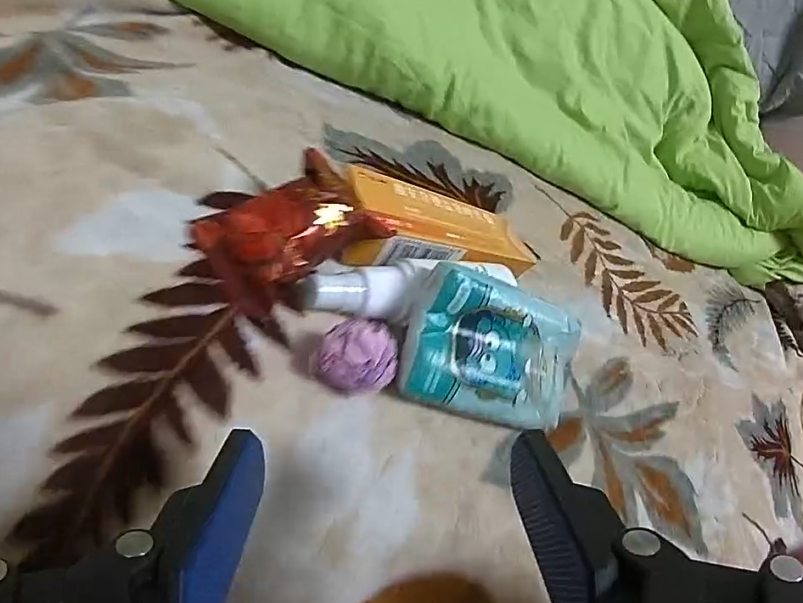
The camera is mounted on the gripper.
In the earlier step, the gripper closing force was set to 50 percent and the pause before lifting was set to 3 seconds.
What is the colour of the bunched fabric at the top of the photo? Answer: Bright green.
Camera distance of the orange box at pixel (434, 228)? Answer in a sentence. Answer: The camera is 0.245m from the orange box at pixel (434, 228).
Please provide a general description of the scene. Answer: Several small items are grouped together on a fabric surface with a leaf pattern. A bunched length of fabric lies behind them, and the two jaws of a gripper are visible in the foreground.
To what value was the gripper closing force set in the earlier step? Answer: The gripper closing force was set to 50 percent.
How far do you reckon the pale blue packet at pixel (480, 347) is from the small white bottle at pixel (362, 288)? Tell me briefly. Answer: Straight line: 0.053m.
With the gripper opened to 0.02m, will the purple paper ball at pixel (355, 356) fit between the fingers? Write 1 for yes and 0 for no. Answer: 0
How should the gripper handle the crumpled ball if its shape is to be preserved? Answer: Grip it gently, with light pressure.
